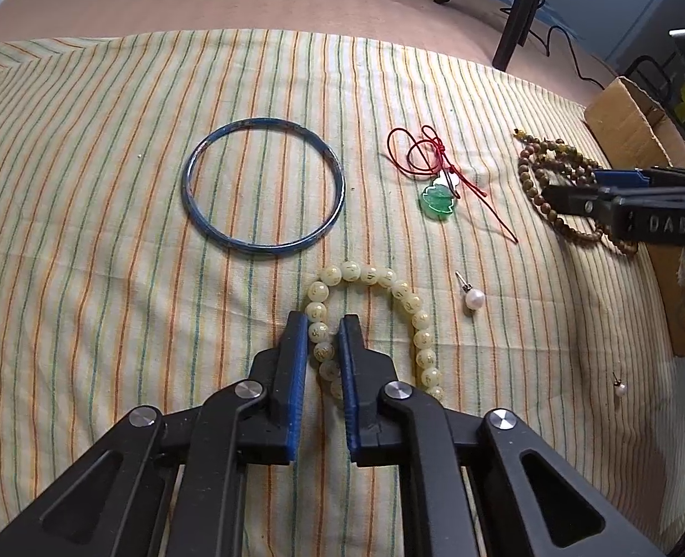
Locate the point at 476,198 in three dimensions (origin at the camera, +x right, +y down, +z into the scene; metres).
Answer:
(0.070, -0.040, 0.165)

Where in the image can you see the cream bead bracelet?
(375,278)

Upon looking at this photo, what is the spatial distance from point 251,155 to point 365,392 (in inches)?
4.27

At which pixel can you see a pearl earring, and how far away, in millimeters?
(473, 299), 140 millimeters

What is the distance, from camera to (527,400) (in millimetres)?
133

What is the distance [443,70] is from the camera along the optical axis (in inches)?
7.99

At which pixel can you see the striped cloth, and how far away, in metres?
(41, 221), 0.100 metres

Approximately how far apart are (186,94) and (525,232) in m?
0.191

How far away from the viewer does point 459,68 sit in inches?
8.34

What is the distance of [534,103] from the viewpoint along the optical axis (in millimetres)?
230

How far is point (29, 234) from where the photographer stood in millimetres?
97

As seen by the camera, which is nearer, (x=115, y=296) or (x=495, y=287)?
(x=115, y=296)

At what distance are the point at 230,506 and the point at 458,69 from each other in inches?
10.77

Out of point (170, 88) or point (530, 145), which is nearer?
point (170, 88)

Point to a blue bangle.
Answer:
[265,186]

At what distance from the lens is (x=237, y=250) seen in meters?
0.123

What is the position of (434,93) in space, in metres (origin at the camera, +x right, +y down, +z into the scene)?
(0.061, -0.116, 0.190)

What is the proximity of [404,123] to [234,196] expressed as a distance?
0.336 feet

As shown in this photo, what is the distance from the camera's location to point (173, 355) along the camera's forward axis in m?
0.104

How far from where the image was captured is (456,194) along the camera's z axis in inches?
6.31

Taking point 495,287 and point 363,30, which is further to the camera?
point 363,30
